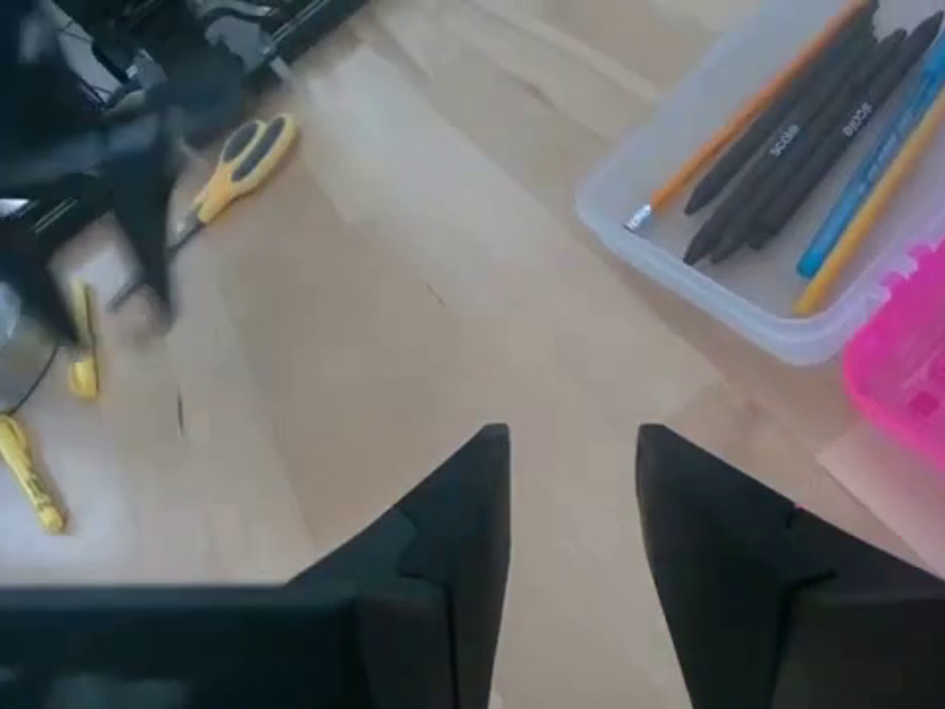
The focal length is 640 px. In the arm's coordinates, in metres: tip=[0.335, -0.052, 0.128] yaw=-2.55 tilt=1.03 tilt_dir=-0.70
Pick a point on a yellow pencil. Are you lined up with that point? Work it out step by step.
Yellow pencil: at (867, 217)
Where the gripper would land if lowered vertically: (724, 624)
Gap right in the picture ≈ 0.083 m
Gap up in the picture ≈ 0.144 m
Picture right, in the arm's axes = (cos(yaw), sin(yaw)) = (cos(-2.55), sin(-2.55)) = (-0.830, -0.558)
Picture up, in the arm's axes = (-sin(yaw), cos(yaw)) = (0.558, -0.830)
Move = gap right × picture right + gap up × picture up = 0.083 × (-0.830, -0.558) + 0.144 × (0.558, -0.830) = (0.011, -0.166) m
Target = tip + move = (0.335, -0.052) + (0.011, -0.166) = (0.346, -0.218) m
Distance to move = √(0.011² + (-0.166)²) = 0.166 m
Lined up (within 0.02 m)? 0.166 ≥ 0.02, so no
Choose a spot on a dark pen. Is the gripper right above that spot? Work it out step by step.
Dark pen: at (745, 148)
Where the gripper would land if lowered vertically: (724, 624)
Gap right in the picture ≈ 0.048 m
Gap up in the picture ≈ 0.202 m
Picture right, in the arm's axes = (cos(yaw), sin(yaw)) = (cos(-2.55), sin(-2.55)) = (-0.830, -0.558)
Picture up, in the arm's axes = (-sin(yaw), cos(yaw)) = (0.558, -0.830)
Move = gap right × picture right + gap up × picture up = 0.048 × (-0.830, -0.558) + 0.202 × (0.558, -0.830) = (0.073, -0.194) m
Target = tip + move = (0.335, -0.052) + (0.073, -0.194) = (0.408, -0.246) m
Distance to move = √(0.073² + (-0.194)²) = 0.207 m
Lined up (within 0.02 m)? 0.207 ≥ 0.02, so no
